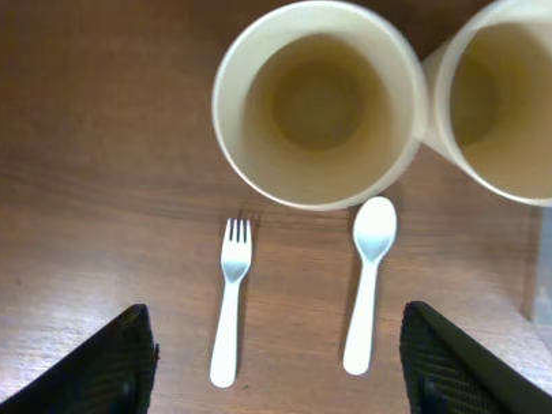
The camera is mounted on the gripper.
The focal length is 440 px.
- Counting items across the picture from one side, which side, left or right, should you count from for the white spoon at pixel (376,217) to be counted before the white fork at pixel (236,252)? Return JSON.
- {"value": "right"}
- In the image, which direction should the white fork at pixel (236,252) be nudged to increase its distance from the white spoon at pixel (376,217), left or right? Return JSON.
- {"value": "left"}
